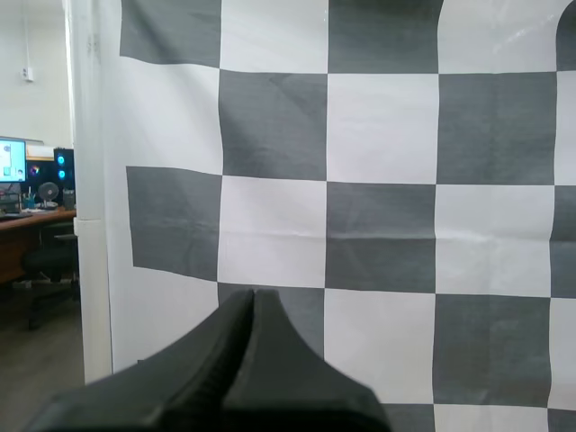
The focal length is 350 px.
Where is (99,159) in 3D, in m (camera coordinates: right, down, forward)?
(-0.290, -0.083, 0.517)

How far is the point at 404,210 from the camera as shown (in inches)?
19.17

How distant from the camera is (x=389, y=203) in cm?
48.8

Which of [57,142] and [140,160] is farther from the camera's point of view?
[57,142]

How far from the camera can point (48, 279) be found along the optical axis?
319.8 centimetres

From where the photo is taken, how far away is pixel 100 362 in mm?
552

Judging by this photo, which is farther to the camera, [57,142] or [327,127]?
[57,142]

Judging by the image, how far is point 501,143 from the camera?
1.528ft

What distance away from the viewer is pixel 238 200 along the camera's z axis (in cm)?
50.1

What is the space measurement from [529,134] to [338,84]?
0.866 ft

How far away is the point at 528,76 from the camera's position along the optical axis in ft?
1.51

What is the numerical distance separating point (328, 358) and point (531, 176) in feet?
1.22

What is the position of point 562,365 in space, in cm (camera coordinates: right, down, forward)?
(36.5, 20.6, 47.2)

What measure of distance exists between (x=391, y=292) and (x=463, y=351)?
13.0 centimetres

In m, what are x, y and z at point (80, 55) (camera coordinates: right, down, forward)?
(-0.304, -0.228, 0.493)

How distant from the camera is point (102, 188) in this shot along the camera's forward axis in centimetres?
52.4

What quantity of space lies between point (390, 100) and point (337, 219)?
7.02 inches

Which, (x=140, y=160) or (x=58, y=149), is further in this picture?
(x=58, y=149)

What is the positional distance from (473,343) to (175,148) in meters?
0.51

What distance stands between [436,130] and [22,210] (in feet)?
12.44

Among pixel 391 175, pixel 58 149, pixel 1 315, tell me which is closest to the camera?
pixel 391 175

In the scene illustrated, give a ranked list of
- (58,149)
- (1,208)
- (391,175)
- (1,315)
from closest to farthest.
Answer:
(391,175) → (1,315) → (1,208) → (58,149)

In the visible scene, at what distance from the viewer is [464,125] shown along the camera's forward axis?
470mm
